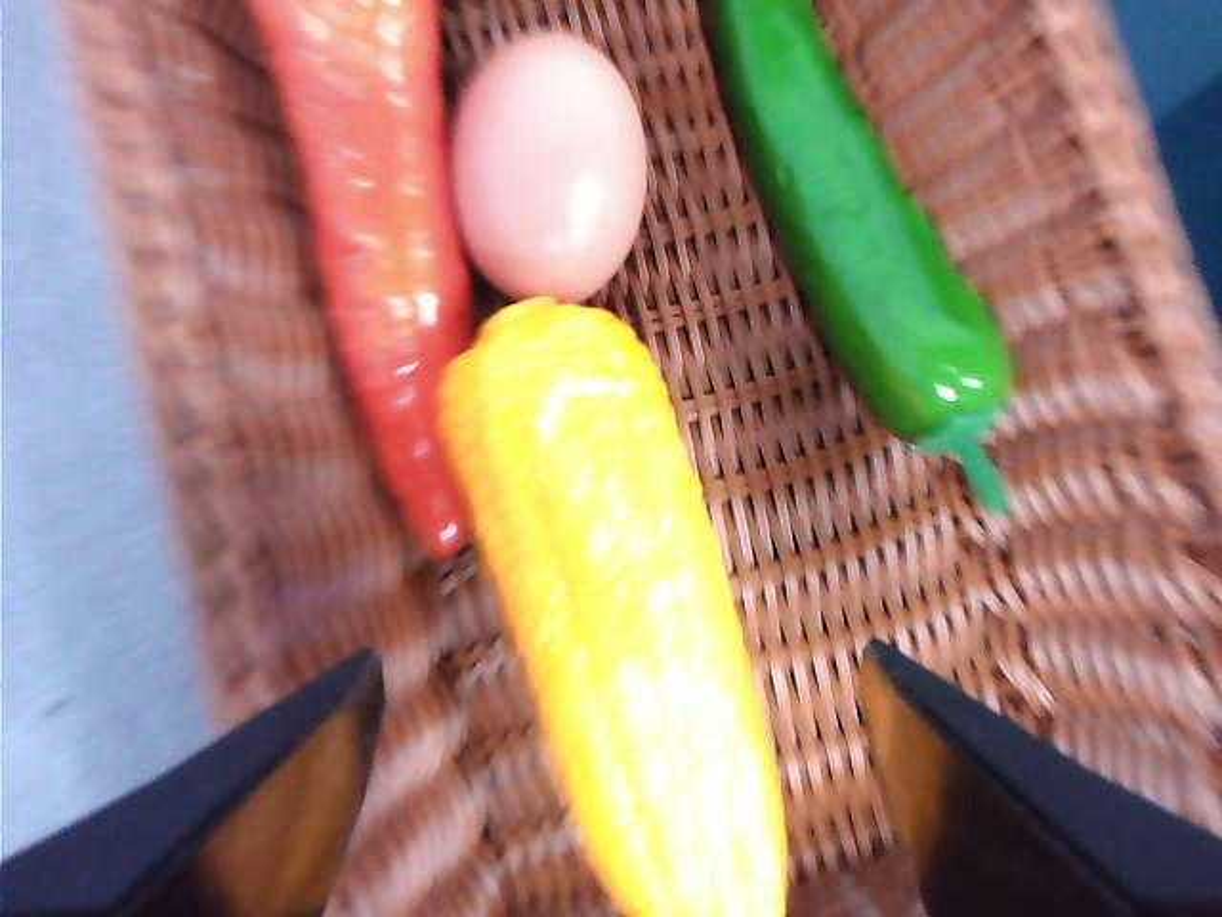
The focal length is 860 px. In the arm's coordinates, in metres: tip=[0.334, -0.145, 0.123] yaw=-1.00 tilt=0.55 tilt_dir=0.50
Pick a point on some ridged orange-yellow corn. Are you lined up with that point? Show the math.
Ridged orange-yellow corn: pixel (596, 539)
Going straight down, the gripper lands at: (620, 658)
Gap right in the picture ≈ -0.005 m
Gap up in the picture ≈ 0.022 m
Picture right, in the arm's axes = (cos(yaw), sin(yaw)) = (cos(-1.00), sin(-1.00)) = (0.540, -0.841)
Picture up, in the arm's axes = (-sin(yaw), cos(yaw)) = (0.841, 0.540)
Move = gap right · picture right + gap up · picture up = -0.005 · (0.540, -0.841) + 0.022 · (0.841, 0.540) = (0.016, 0.016) m
Target = tip + move = (0.334, -0.145) + (0.016, 0.016) = (0.350, -0.129) m
Length of the move = √(0.016² + 0.016²) = 0.023 m
Lined up (within 0.02 m)? 0.023 ≥ 0.02, so no
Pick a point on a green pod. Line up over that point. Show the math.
Green pod: pixel (902, 316)
Going straight down, the gripper lands at: (620, 658)
Gap right in the picture ≈ 0.062 m
Gap up in the picture ≈ 0.072 m
Picture right, in the arm's axes = (cos(yaw), sin(yaw)) = (cos(-1.00), sin(-1.00)) = (0.540, -0.841)
Picture up, in the arm's axes = (-sin(yaw), cos(yaw)) = (0.841, 0.540)
Move = gap right · picture right + gap up · picture up = 0.062 · (0.540, -0.841) + 0.072 · (0.841, 0.540) = (0.094, -0.013) m
Target = tip + move = (0.334, -0.145) + (0.094, -0.013) = (0.428, -0.158) m
Length of the move = √(0.094² + (-0.013)²) = 0.095 m
Lined up already (within 0.02 m)? 0.095 ≥ 0.02, so no
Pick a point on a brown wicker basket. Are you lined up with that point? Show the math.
Brown wicker basket: pixel (1072, 610)
Going straight down, the gripper lands at: (620, 658)
Gap right in the picture ≈ 0.105 m
Gap up in the picture ≈ 0.010 m
Picture right, in the arm's axes = (cos(yaw), sin(yaw)) = (cos(-1.00), sin(-1.00)) = (0.540, -0.841)
Picture up, in the arm's axes = (-sin(yaw), cos(yaw)) = (0.841, 0.540)
Move = gap right · picture right + gap up · picture up = 0.105 · (0.540, -0.841) + 0.010 · (0.841, 0.540) = (0.065, -0.083) m
Target = tip + move = (0.334, -0.145) + (0.065, -0.083) = (0.399, -0.228) m
Length of the move = √(0.065² + (-0.083)²) = 0.105 m
Lined up (within 0.02 m)? 0.105 ≥ 0.02, so no
